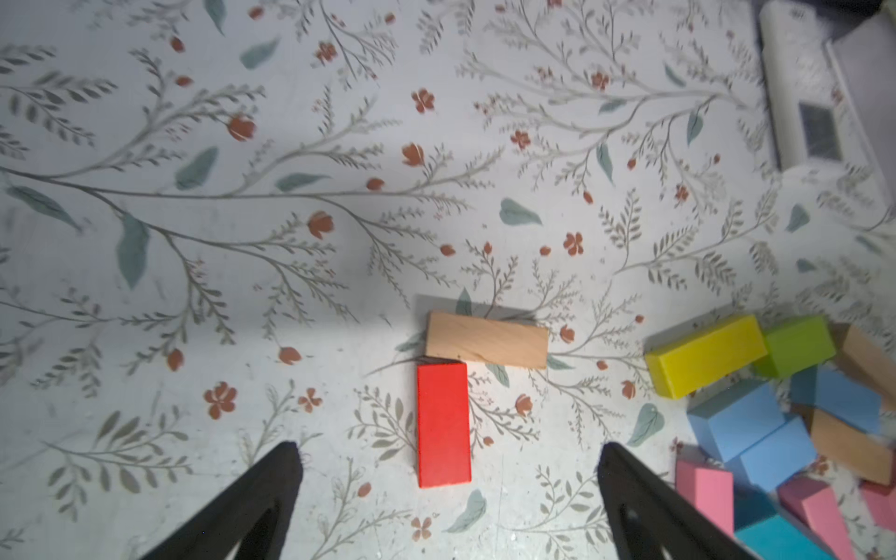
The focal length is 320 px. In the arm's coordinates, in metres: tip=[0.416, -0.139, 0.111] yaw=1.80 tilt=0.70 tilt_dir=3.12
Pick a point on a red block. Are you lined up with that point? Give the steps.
Red block: pixel (444, 423)
Going straight down, the gripper lands at: (417, 407)
Error right in the picture ≈ 0.014 m
Error up in the picture ≈ -0.009 m
Picture right, in the arm's axes = (cos(yaw), sin(yaw)) = (cos(1.80), sin(1.80)) = (-0.227, 0.974)
Picture up, in the arm's axes = (-sin(yaw), cos(yaw)) = (-0.974, -0.227)
Move = error right × picture right + error up × picture up = 0.014 × (-0.227, 0.974) + (-0.009) × (-0.974, -0.227) = (0.006, 0.016) m
Goal = tip + move = (0.416, -0.139) + (0.006, 0.016) = (0.422, -0.123) m
Length of the move = √(0.006² + 0.016²) = 0.017 m
Lined up (within 0.02 m)? 0.017 < 0.02, so yes
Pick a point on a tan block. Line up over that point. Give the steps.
Tan block: pixel (486, 346)
Going straight down, the gripper lands at: (417, 407)
Error right in the picture ≈ 0.040 m
Error up in the picture ≈ 0.032 m
Picture right, in the arm's axes = (cos(yaw), sin(yaw)) = (cos(1.80), sin(1.80)) = (-0.227, 0.974)
Picture up, in the arm's axes = (-sin(yaw), cos(yaw)) = (-0.974, -0.227)
Move = error right × picture right + error up × picture up = 0.040 × (-0.227, 0.974) + 0.032 × (-0.974, -0.227) = (-0.040, 0.032) m
Goal = tip + move = (0.416, -0.139) + (-0.040, 0.032) = (0.376, -0.107) m
Length of the move = √((-0.040)² + 0.032²) = 0.051 m
Lined up before moving (within 0.02 m)? 0.051 ≥ 0.02, so no
